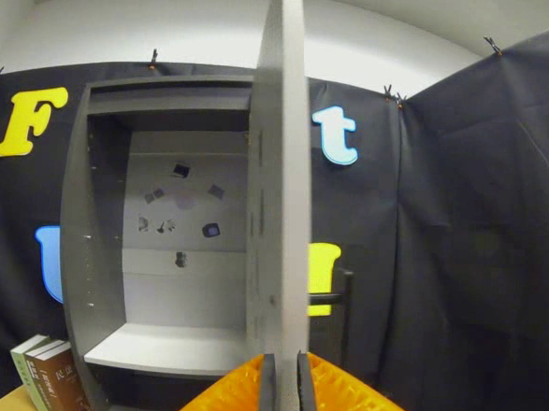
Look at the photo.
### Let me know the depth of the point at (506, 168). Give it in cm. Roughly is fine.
It's 74 centimeters away.

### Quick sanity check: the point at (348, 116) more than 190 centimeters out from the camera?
No

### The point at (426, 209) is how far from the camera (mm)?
Roughly 1035 millimeters.

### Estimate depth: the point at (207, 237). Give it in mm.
It's about 754 millimeters away.

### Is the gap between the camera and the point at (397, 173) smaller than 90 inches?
Yes

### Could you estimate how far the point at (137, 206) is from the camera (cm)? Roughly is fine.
74 centimeters from the camera.

